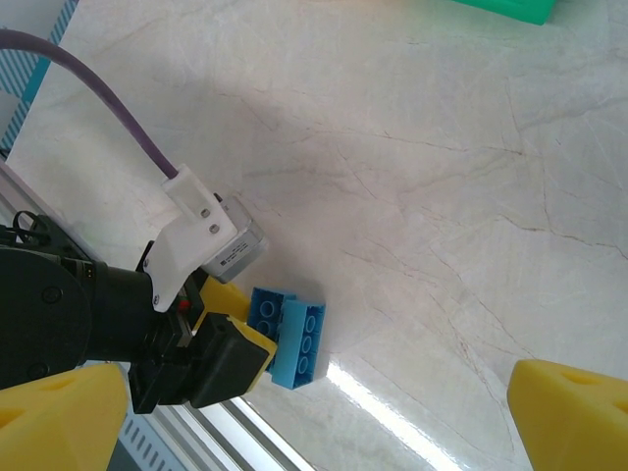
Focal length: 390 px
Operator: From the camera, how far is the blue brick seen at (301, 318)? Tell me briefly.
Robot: The blue brick seen at (301, 318) lies at roughly 288 mm from the camera.
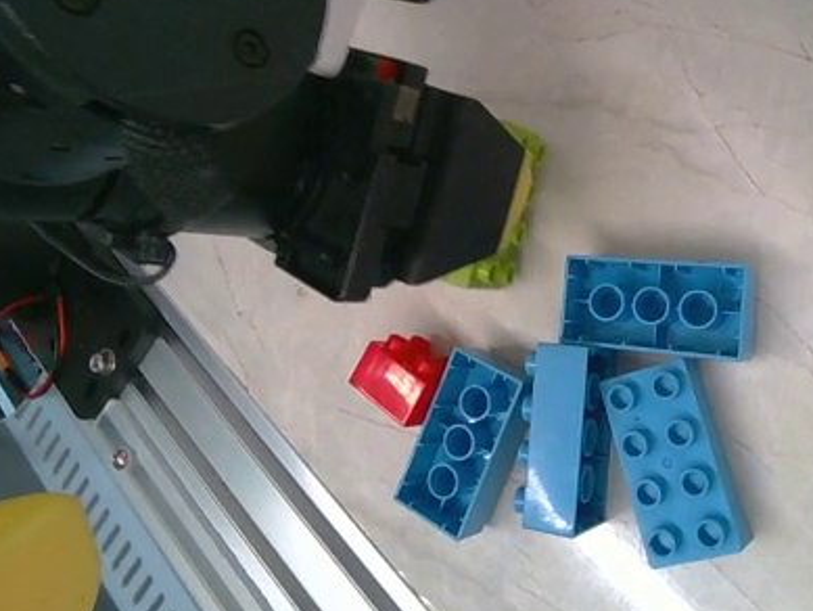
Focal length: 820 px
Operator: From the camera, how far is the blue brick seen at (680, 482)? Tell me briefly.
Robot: The blue brick seen at (680, 482) lies at roughly 265 mm from the camera.
